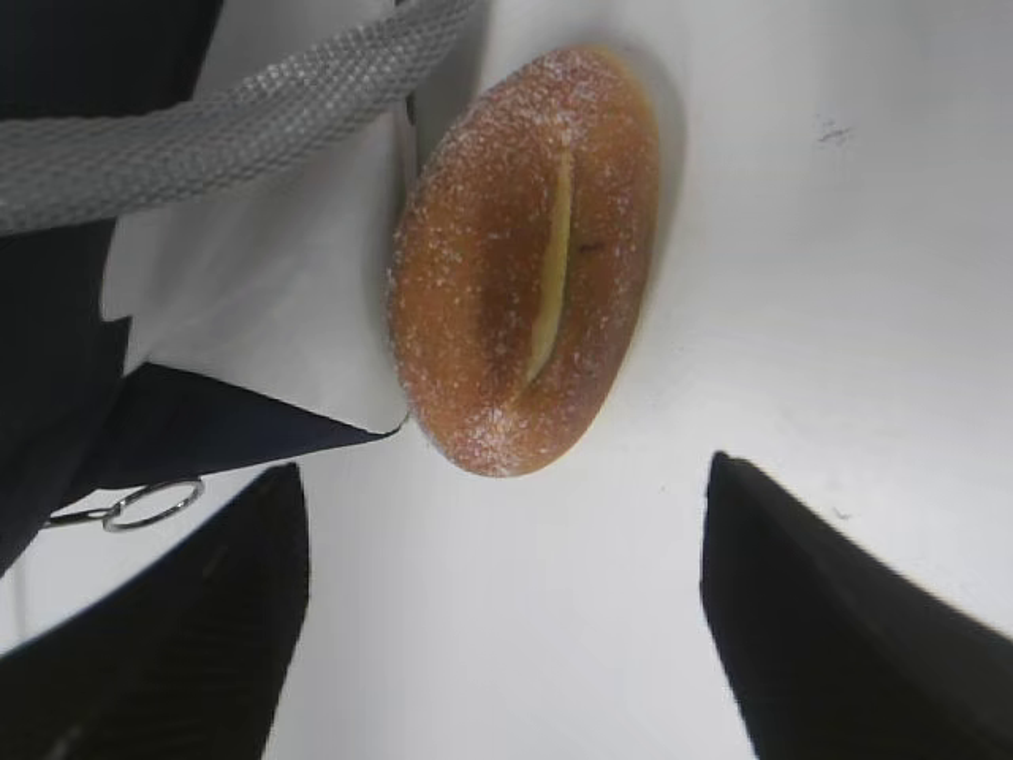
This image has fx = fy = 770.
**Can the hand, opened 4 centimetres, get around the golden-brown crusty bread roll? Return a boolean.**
False

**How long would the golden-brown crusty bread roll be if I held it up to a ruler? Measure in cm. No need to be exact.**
11

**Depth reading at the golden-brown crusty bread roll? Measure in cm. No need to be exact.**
18

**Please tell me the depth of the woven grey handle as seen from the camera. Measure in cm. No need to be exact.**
11

